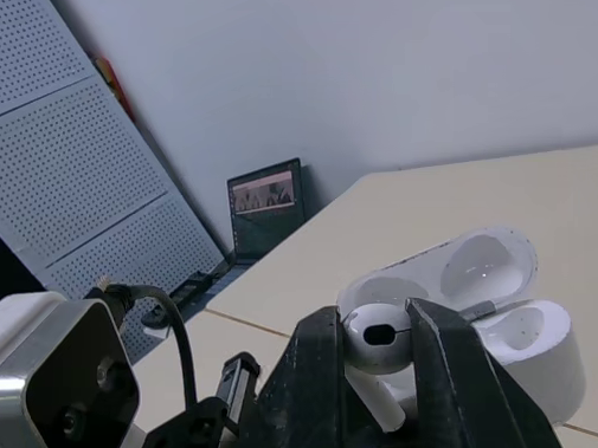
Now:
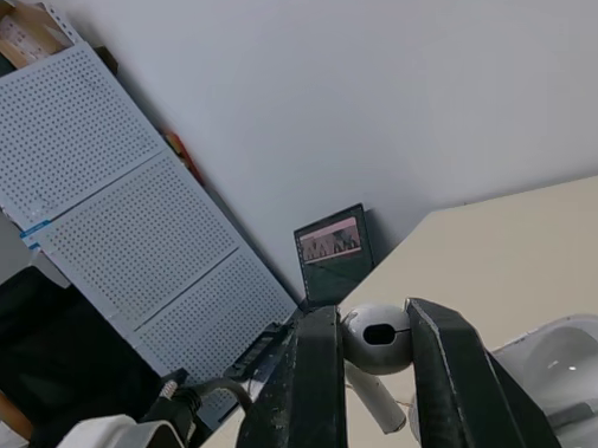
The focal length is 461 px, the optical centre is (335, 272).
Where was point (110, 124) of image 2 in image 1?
[30, 37]
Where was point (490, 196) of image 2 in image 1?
[424, 165]
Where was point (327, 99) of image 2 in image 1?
[274, 45]
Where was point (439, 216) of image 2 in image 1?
[374, 179]
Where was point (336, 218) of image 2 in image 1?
[272, 170]
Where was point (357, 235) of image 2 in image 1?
[291, 190]
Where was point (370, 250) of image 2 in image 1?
[303, 206]
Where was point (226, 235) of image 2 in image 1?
[155, 177]
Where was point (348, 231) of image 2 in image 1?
[283, 184]
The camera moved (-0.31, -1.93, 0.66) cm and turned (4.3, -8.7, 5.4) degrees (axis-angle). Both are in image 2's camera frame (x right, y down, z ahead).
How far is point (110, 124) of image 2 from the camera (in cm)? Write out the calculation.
In image 1: (30, 37)
Lens distortion: too large to triangulate
Estimated depth ≈ 114.8 cm
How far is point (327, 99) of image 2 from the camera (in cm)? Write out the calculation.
In image 1: (274, 45)
Lens distortion: small
Corrected for the turn = (274, 45) rotated by (-4.3, 8.7, -5.4) degrees = (327, 92)
Parallax in y = 92 - 99 = -7 px, too small to triangulate
Estimated depth ≈ 86.4 cm
